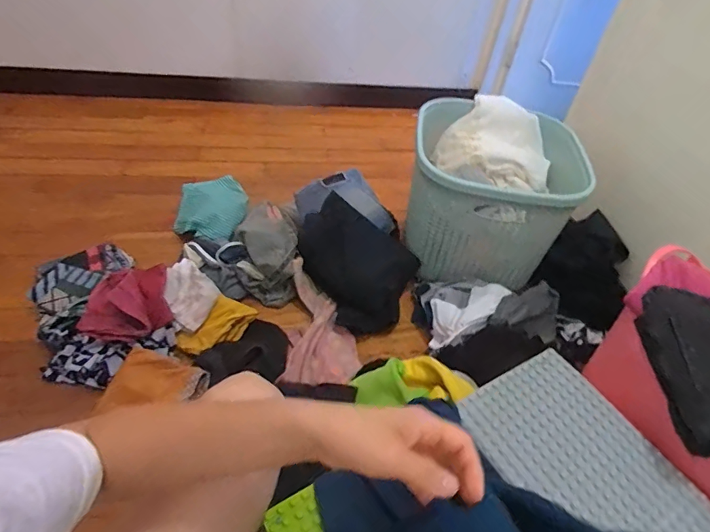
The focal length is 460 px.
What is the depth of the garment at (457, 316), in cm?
110.7
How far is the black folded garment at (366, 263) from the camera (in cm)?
116.8
